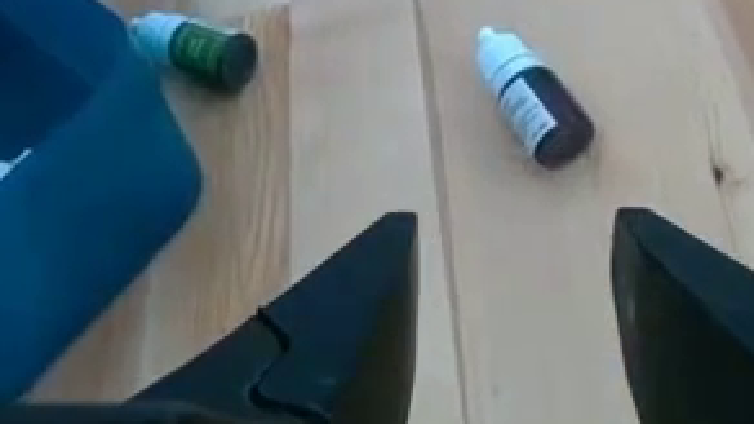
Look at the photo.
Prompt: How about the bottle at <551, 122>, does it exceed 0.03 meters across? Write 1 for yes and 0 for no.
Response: 0

